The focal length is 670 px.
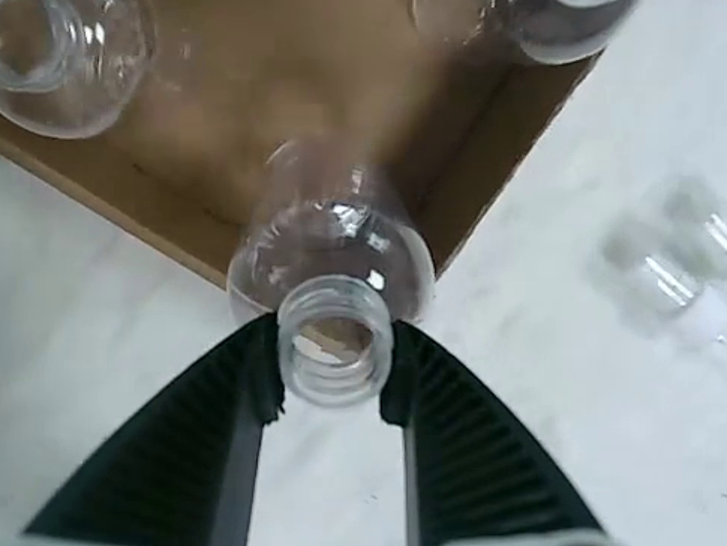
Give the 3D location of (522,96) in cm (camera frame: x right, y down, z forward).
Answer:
(5.3, -5.9, 22.8)

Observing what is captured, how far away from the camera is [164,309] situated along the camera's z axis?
0.844ft

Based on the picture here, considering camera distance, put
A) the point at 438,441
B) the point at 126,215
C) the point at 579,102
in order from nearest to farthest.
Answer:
1. the point at 438,441
2. the point at 126,215
3. the point at 579,102

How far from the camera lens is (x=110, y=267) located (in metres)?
0.25

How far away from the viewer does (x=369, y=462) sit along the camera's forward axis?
278 mm

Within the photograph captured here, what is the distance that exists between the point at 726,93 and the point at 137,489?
25.2 cm

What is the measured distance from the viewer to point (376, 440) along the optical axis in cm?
27.6

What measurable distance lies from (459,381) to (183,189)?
0.16 meters

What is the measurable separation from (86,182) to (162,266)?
0.06 m

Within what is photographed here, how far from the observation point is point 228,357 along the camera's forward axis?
0.12 m

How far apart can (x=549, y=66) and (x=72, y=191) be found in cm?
15.2

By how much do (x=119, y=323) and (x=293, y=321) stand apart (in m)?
0.15

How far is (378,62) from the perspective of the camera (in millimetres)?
238

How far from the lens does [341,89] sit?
0.24m

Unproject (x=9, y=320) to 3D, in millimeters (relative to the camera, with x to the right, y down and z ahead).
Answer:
(-133, 18, 255)

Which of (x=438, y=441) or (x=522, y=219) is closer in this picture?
(x=438, y=441)

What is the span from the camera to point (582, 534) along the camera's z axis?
8.3cm

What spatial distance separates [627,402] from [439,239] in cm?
11.9

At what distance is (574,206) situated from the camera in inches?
10.13

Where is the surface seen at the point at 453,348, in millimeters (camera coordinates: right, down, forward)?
(36, 30, 268)

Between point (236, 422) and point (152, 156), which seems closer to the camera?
point (236, 422)

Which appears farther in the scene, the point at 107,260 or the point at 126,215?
the point at 107,260

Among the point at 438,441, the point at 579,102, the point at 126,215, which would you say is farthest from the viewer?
the point at 579,102
